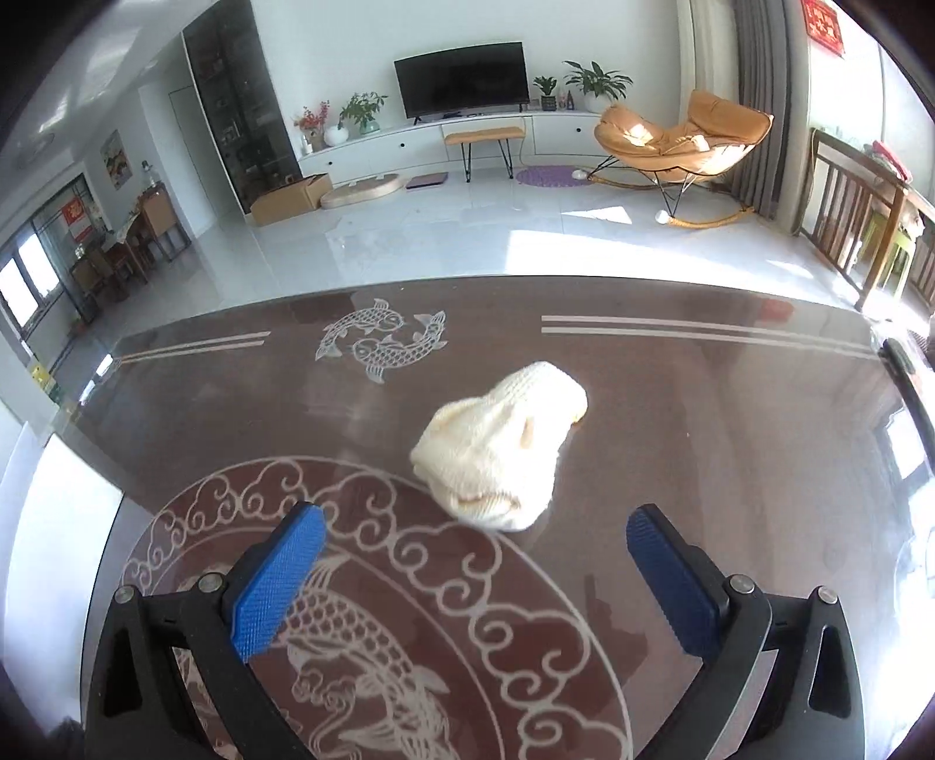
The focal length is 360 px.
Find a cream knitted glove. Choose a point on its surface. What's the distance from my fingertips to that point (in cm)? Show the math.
Where the fingertips would meet: at (476, 500), depth ≈ 12.9 cm
Cream knitted glove: at (485, 455), depth ≈ 14.3 cm
Forward = object depth − fingertip depth = 14.3 − 12.9 = 1.4 cm
Right of the fingertips ≈ 0.4 cm
Down from the fingertips ≈ -1.5 cm
Distance = √(forward² + right² + down²) = √(1.4² + 0.4² + (-1.5)²) = 2.1 cm
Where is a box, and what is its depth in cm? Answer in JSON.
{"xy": [290, 201], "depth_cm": 209.4}
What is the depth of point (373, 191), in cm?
201.0
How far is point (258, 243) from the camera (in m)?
2.08
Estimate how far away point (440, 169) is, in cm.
212.5
